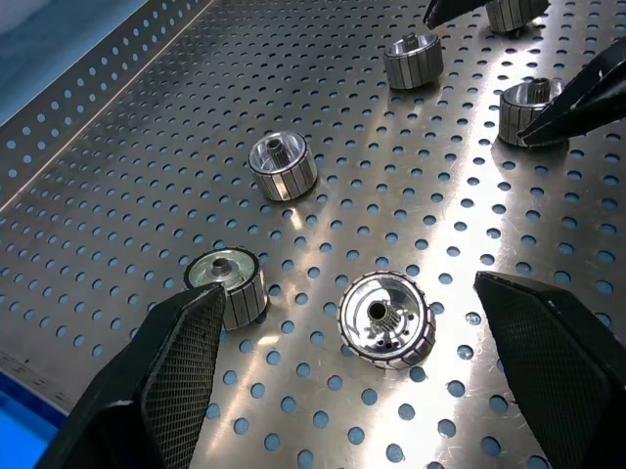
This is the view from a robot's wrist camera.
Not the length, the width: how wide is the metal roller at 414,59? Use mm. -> 35
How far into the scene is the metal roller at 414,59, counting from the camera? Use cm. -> 24.3
